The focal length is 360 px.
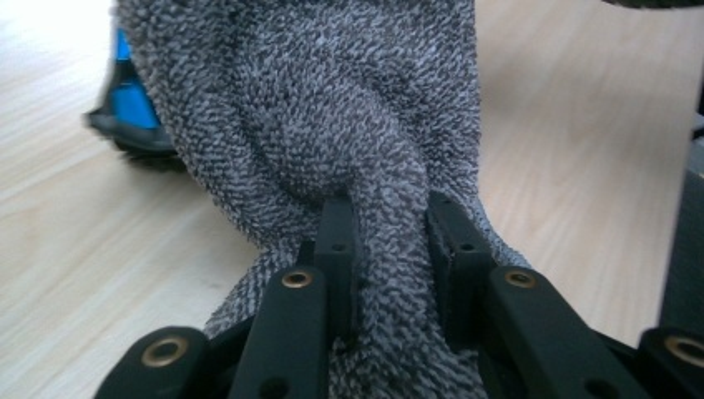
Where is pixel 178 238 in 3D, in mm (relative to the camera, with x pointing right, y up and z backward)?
(-77, -17, -158)

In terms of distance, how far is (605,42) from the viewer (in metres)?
0.316

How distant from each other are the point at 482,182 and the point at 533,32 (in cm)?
17.9

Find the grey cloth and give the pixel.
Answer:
(331, 125)

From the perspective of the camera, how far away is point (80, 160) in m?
0.168

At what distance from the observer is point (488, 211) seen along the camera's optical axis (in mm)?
196

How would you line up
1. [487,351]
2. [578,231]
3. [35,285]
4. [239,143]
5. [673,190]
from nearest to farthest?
[487,351] < [239,143] < [35,285] < [578,231] < [673,190]

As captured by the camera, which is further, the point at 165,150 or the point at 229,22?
the point at 165,150

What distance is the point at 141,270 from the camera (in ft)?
0.488

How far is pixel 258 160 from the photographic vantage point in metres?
0.105

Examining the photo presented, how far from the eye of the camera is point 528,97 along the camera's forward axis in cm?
25.5

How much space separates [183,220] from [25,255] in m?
0.059

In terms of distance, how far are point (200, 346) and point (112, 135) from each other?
124 mm

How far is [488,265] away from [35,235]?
0.176 meters

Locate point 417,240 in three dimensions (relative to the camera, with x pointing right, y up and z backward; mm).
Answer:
(16, -10, -88)

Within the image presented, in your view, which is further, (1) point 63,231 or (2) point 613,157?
(2) point 613,157

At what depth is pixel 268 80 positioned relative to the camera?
0.326ft

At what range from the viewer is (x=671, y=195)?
0.232 meters
